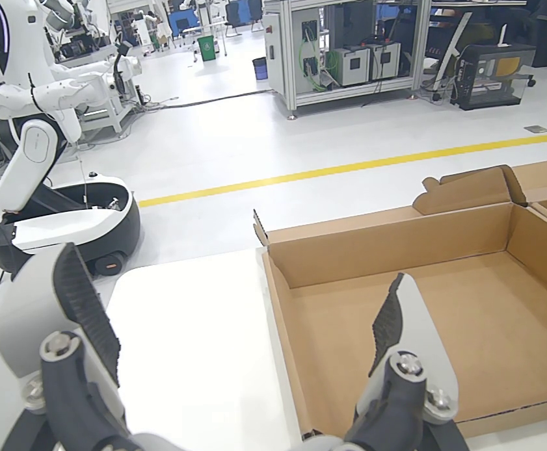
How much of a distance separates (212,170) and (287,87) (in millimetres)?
1131

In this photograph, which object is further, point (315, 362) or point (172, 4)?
point (172, 4)

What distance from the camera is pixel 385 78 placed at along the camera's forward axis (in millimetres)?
3079

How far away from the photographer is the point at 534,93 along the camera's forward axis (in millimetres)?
2892

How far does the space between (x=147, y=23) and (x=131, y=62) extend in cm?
563.8

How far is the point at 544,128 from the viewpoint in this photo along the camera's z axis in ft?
7.695

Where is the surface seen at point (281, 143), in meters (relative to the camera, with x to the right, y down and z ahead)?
(0.061, -0.631, 2.530)

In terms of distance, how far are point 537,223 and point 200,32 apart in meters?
6.860

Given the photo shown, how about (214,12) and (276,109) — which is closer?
(276,109)

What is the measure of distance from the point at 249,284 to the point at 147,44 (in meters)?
6.948

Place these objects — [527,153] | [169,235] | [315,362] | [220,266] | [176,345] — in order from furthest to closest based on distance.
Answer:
[527,153] > [169,235] > [220,266] > [176,345] > [315,362]

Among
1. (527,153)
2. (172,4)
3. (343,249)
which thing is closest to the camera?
(343,249)

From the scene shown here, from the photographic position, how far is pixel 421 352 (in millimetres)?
89

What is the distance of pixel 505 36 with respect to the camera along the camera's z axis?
2.839 metres

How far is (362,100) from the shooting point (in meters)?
3.102

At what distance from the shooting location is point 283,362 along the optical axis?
1.053ft

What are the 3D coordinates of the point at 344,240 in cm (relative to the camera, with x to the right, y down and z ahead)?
(8.7, 2.0, 40.0)

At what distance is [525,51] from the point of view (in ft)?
8.694

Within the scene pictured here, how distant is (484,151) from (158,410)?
2451mm

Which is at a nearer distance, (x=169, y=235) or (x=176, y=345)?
(x=176, y=345)

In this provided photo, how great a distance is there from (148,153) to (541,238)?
2.812m

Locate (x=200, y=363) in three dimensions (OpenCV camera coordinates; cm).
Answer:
(-8.2, 15.6, 33.2)

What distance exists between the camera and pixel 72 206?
57.03 inches
